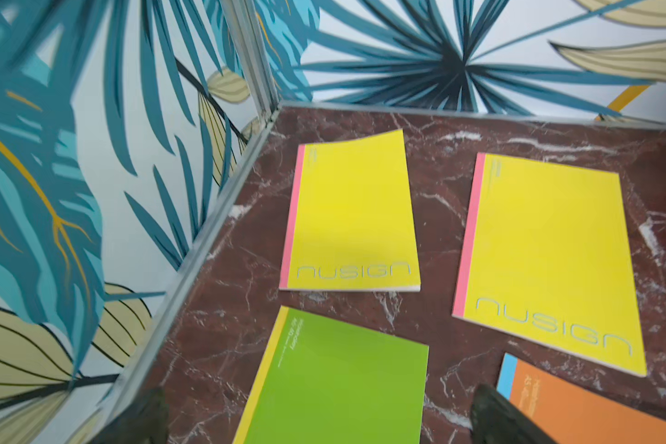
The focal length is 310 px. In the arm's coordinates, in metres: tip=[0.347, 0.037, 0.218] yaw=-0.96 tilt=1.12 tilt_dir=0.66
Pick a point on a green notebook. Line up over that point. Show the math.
Green notebook: at (330, 415)
Spot straight below the gripper: (340, 442)
Offset right in the picture ≈ -0.007 m
Offset up in the picture ≈ 0.018 m
Picture right, in the arm's axes = (cos(yaw), sin(yaw)) = (cos(-0.96), sin(-0.96)) = (0.574, -0.819)
Picture up, in the arm's axes = (-sin(yaw), cos(yaw)) = (0.819, 0.574)
Move = offset right × picture right + offset up × picture up = -0.007 × (0.574, -0.819) + 0.018 × (0.819, 0.574) = (0.011, 0.016) m
Target = tip + move = (0.347, 0.037) + (0.011, 0.016) = (0.358, 0.053) m
Length of the move = √(0.011² + 0.016²) = 0.019 m
Lined up to begin with (within 0.02 m)? 0.019 < 0.02, so yes
